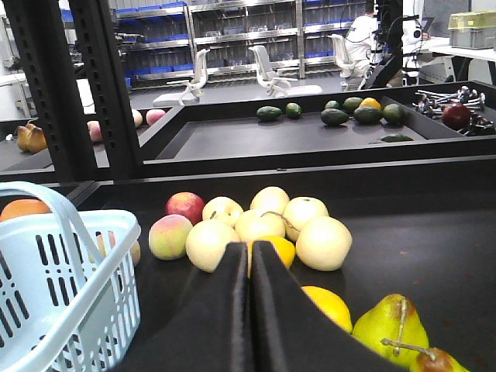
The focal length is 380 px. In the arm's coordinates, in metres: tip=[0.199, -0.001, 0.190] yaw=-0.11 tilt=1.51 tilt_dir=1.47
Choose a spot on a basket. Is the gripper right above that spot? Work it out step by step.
Basket: at (70, 309)
Spot straight below the gripper: below the picture
Offset right in the picture ≈ -0.153 m
Offset up in the picture ≈ 0.150 m
Picture right, in the arm's axes = (cos(yaw), sin(yaw)) = (cos(-0.11), sin(-0.11)) = (0.994, -0.110)
Picture up, in the arm's axes = (-sin(yaw), cos(yaw)) = (0.110, 0.994)
Move = offset right * picture right + offset up * picture up = -0.153 * (0.994, -0.110) + 0.150 * (0.110, 0.994) = (-0.136, 0.166) m
Goal = tip + move = (0.199, -0.001) + (-0.136, 0.166) = (0.063, 0.165) m
Distance to move = sqrt((-0.136)^2 + 0.166^2) = 0.215 m
Lined up (within 0.02 m)? 0.215 >= 0.02, so no
